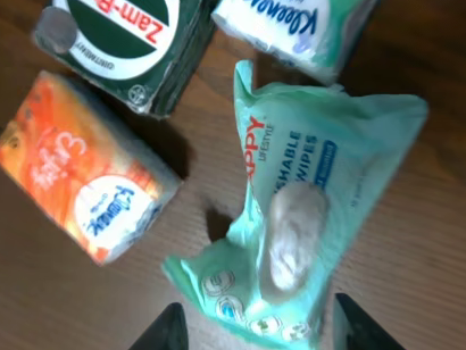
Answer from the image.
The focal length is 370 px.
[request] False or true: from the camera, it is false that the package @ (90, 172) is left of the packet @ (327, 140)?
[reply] false
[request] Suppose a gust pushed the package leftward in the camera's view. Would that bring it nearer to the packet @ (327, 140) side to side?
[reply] no
